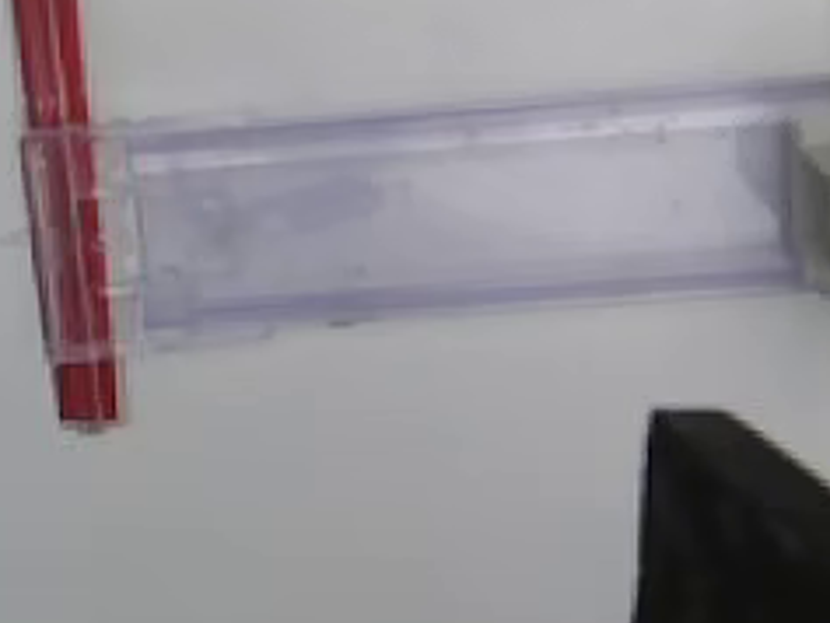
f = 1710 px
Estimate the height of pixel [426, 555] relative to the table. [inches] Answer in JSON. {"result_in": 0.0}
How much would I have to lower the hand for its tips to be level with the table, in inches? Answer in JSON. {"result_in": 6.2}
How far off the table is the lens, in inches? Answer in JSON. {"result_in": 10.4}
